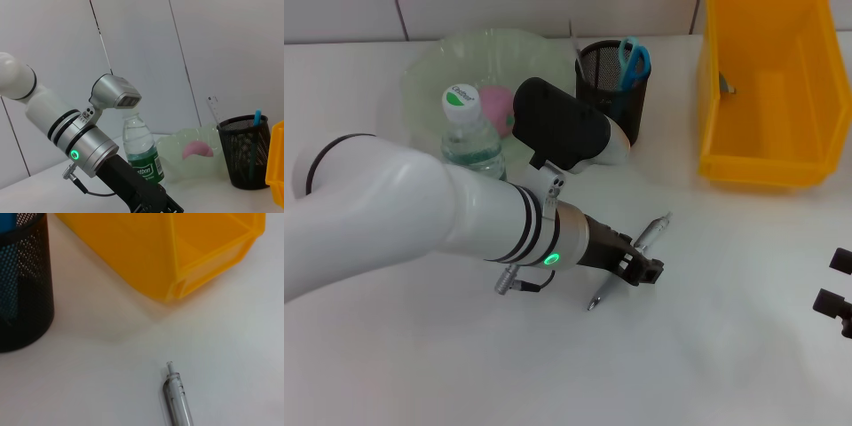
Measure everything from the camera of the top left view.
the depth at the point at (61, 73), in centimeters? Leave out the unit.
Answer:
96.5
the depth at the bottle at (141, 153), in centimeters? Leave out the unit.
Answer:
48.1
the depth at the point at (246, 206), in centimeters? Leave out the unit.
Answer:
40.5
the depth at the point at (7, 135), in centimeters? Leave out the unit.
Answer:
86.4
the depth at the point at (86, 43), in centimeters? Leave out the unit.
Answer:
101.9
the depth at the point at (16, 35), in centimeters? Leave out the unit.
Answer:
88.3
